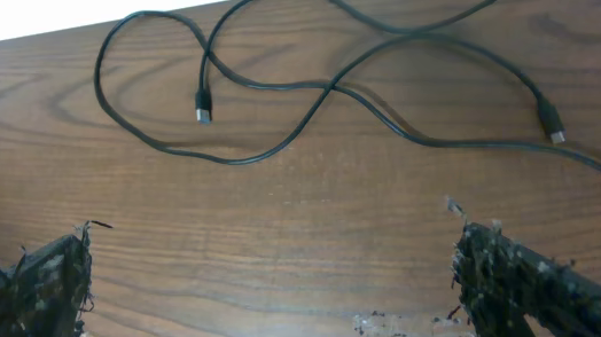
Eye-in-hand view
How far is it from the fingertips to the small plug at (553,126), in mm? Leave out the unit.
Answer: 278
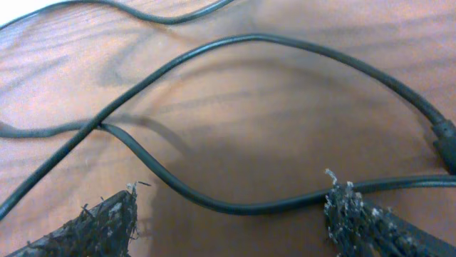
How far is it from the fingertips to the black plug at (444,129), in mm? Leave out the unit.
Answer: 101
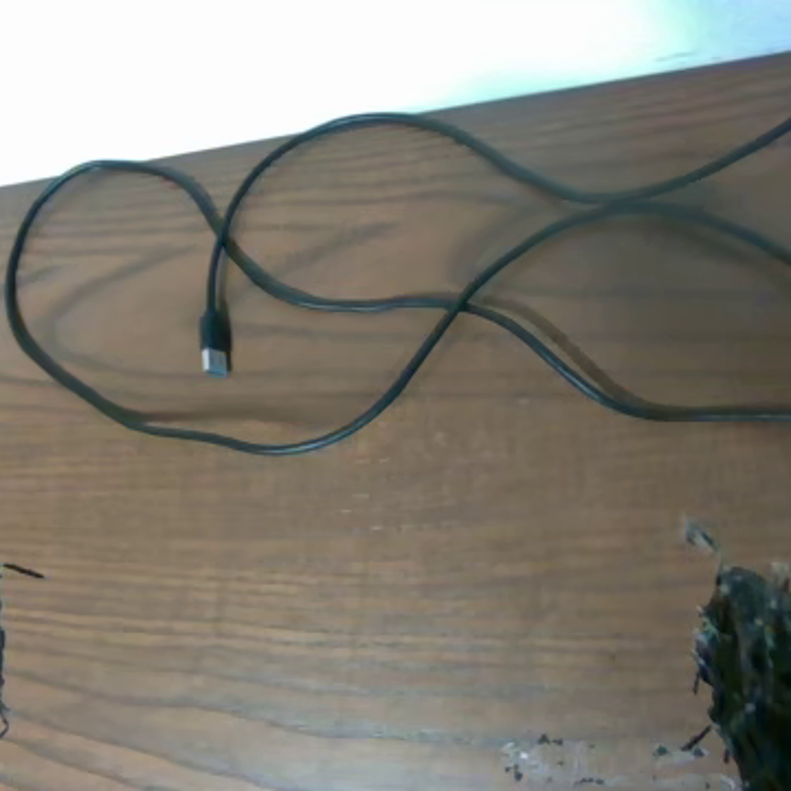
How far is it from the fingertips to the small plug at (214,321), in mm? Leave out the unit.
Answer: 290
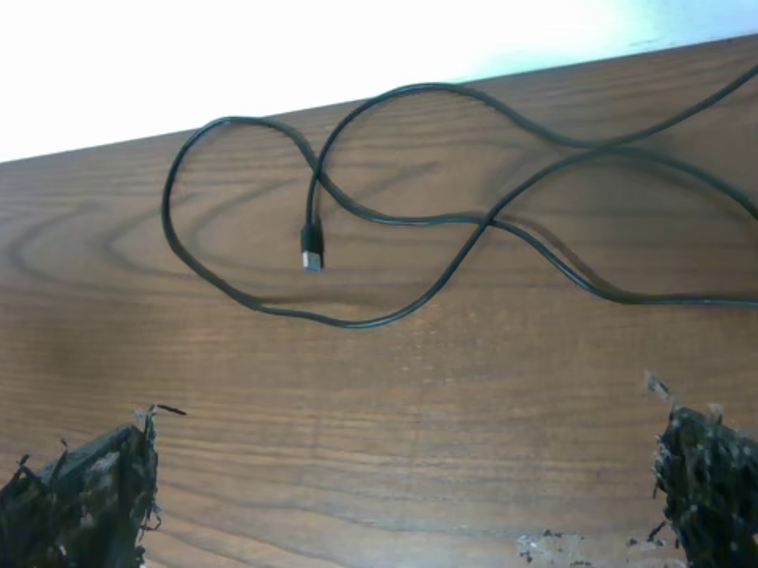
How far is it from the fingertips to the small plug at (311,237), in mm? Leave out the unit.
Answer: 288
